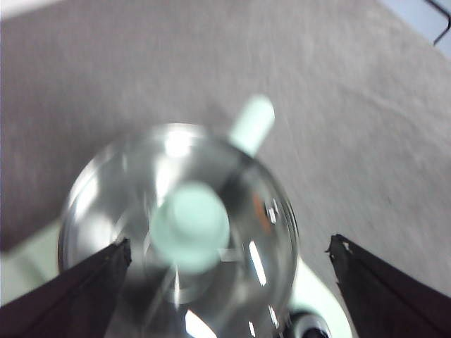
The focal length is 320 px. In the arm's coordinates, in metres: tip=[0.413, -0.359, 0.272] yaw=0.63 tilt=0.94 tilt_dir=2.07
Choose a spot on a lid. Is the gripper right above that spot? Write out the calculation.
Lid: pixel (232, 293)
Going straight down, the gripper lands at: (200, 308)
Error right in the picture ≈ 0.022 m
Error up in the picture ≈ 0.009 m
Picture right, in the arm's axes = (cos(yaw), sin(yaw)) = (cos(0.63), sin(0.63)) = (0.808, 0.589)
Picture up, in the arm's axes = (-sin(yaw), cos(yaw)) = (-0.589, 0.808)
Move = error right × picture right + error up × picture up = 0.022 × (0.808, 0.589) + 0.009 × (-0.589, 0.808) = (0.012, 0.020) m
New position = tip + move = (0.413, -0.359) + (0.012, 0.020) = (0.425, -0.339) m
Length of the move = √(0.012² + 0.020²) = 0.023 m
Lined up (within 0.02 m)? 0.023 ≥ 0.02, so no
